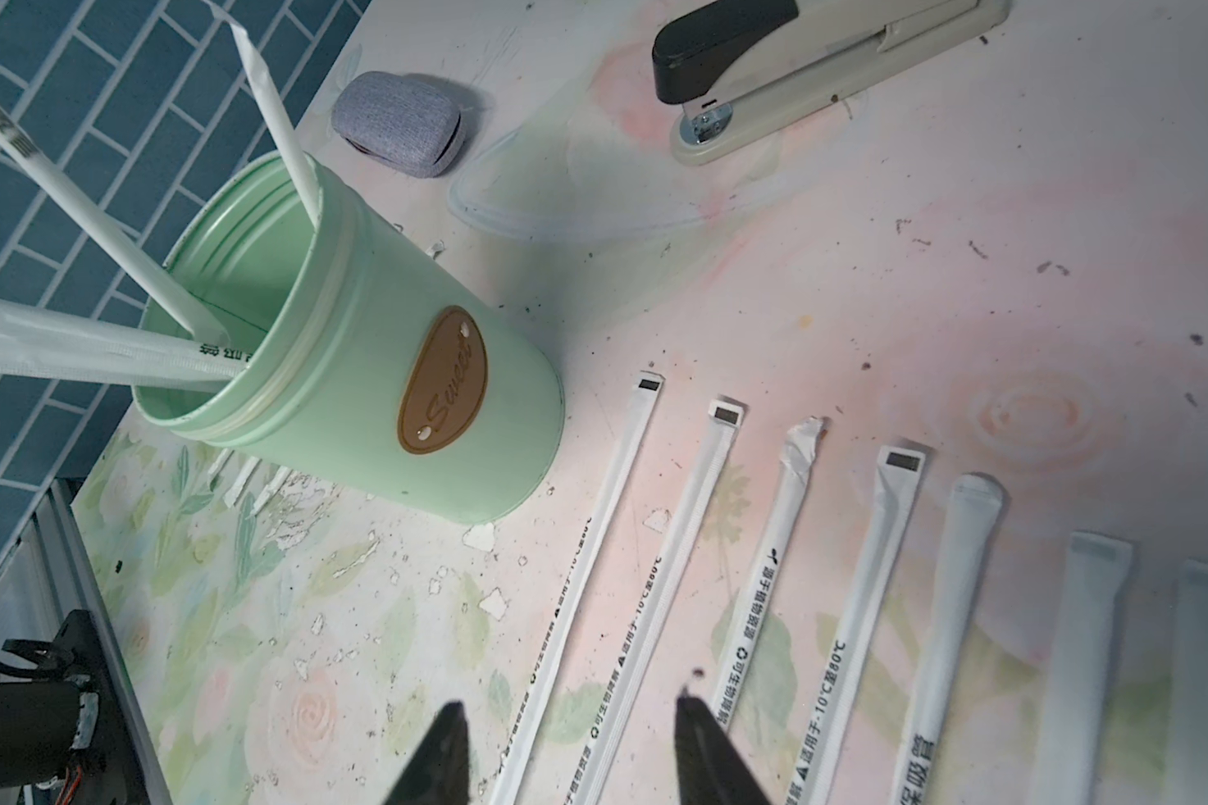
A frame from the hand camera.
The object referred to as the brown oval label at (442, 379) is roughly 6 cm long.
Between the brown oval label at (442, 379) and the laid-out straws at (958, 576), the distance is 20 cm.
